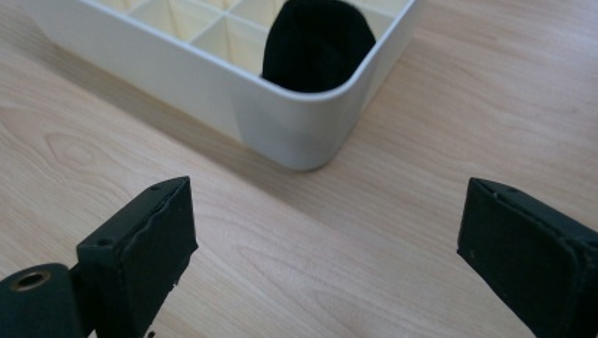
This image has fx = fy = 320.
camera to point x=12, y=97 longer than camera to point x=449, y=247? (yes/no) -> Yes
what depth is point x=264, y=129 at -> 179 millimeters
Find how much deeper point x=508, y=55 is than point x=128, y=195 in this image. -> 80 millimeters
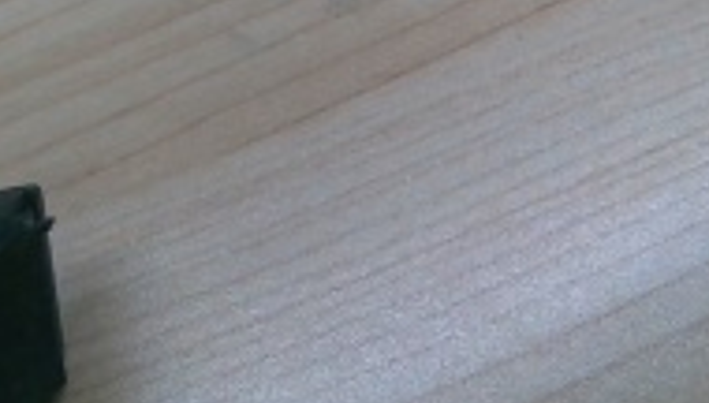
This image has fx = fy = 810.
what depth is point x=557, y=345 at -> 99 millimeters
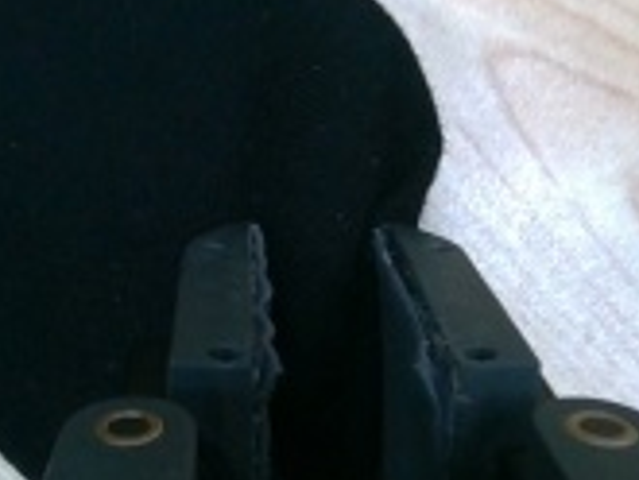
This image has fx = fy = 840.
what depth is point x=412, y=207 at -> 111 millimeters
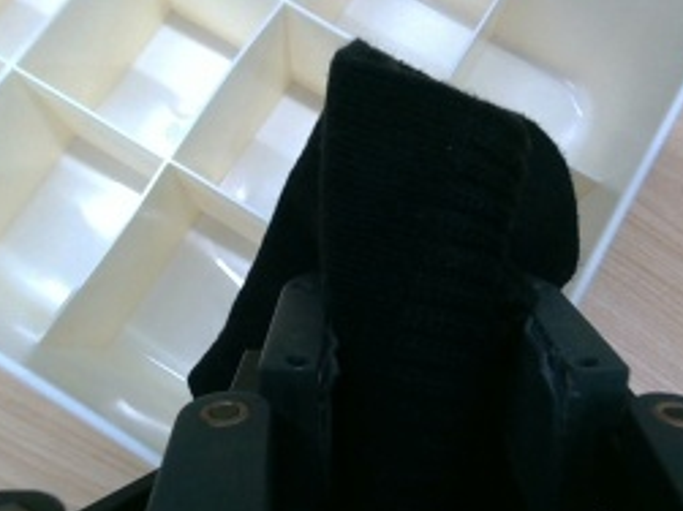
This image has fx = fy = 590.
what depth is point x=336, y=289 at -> 80 millimeters
